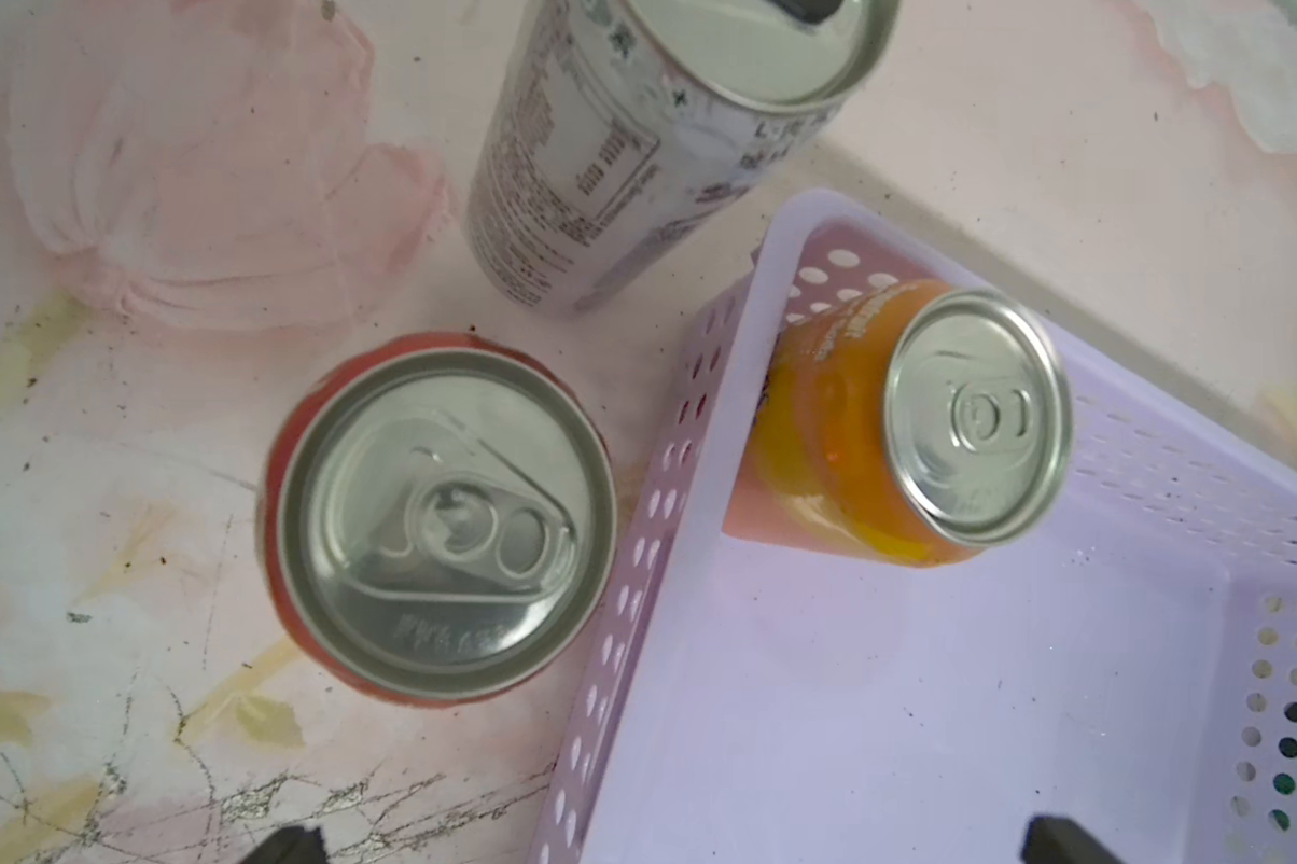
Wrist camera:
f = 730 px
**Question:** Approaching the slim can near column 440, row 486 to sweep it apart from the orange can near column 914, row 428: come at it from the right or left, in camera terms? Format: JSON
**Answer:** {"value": "right"}

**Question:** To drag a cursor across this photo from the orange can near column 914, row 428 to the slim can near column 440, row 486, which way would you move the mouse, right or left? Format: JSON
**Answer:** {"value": "left"}

